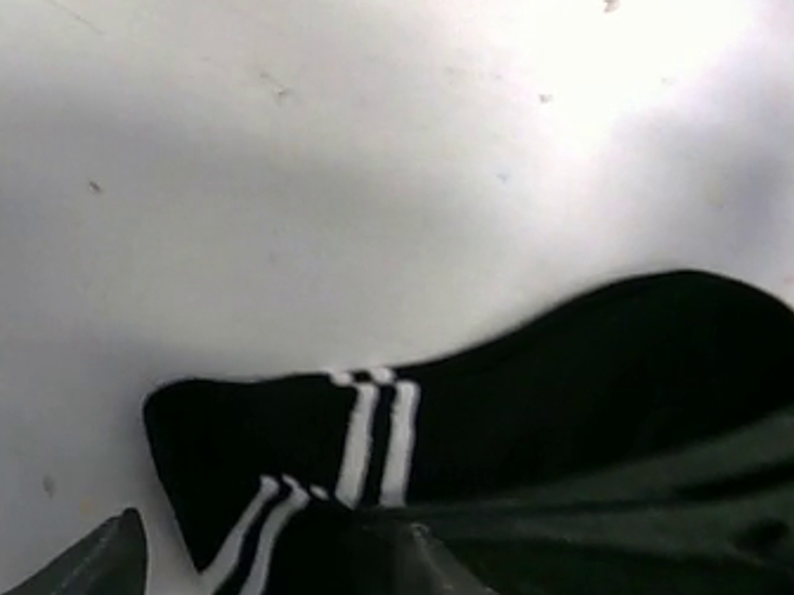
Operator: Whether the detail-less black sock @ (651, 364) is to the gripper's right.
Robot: Yes.
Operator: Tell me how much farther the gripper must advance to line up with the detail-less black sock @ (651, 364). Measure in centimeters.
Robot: About 7.3 centimeters.
